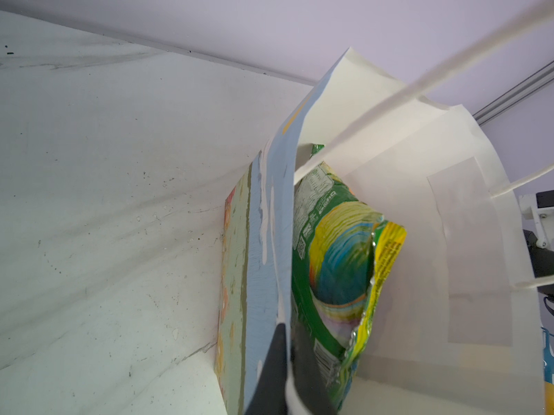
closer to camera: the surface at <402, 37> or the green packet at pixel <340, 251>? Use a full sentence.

Comparing the surface at <402, 37> and the green packet at pixel <340, 251>, the smaller distance from the camera belongs to the green packet at pixel <340, 251>.

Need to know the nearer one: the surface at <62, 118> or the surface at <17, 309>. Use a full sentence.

From the camera's viewpoint, the closer of the surface at <62, 118> and the surface at <17, 309> is the surface at <17, 309>.

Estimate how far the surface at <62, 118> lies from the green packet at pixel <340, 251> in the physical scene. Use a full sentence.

From the green packet at pixel <340, 251> to the surface at <62, 118> it is 404mm.

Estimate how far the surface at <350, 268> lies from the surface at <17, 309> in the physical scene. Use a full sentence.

The estimated distance from the surface at <350, 268> to the surface at <17, 309> is 343mm.

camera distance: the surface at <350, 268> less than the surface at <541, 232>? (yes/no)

Yes.

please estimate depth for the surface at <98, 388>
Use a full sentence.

The depth of the surface at <98, 388> is 258mm.

